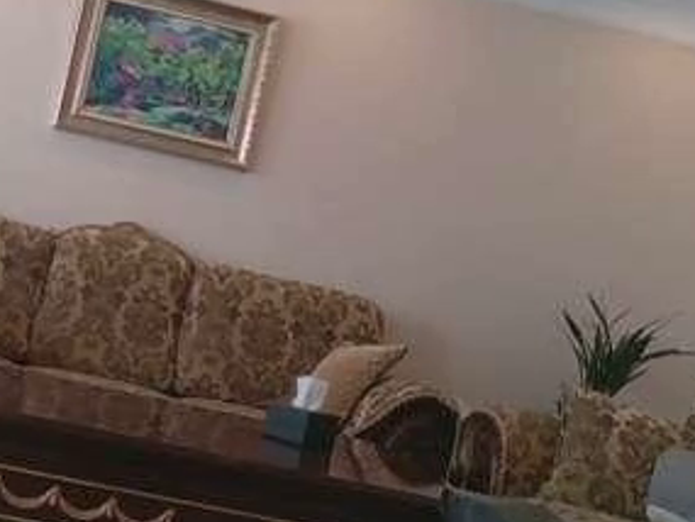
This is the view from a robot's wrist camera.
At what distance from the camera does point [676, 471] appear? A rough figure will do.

2.6 m

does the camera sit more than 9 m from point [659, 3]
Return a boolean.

false

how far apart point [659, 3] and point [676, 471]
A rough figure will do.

2.5 m

